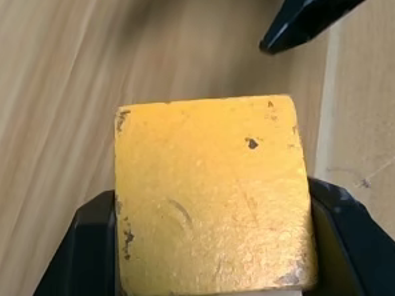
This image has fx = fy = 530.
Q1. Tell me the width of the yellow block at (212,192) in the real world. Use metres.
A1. I'd say 0.041m.

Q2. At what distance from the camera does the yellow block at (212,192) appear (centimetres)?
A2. 11.1cm.

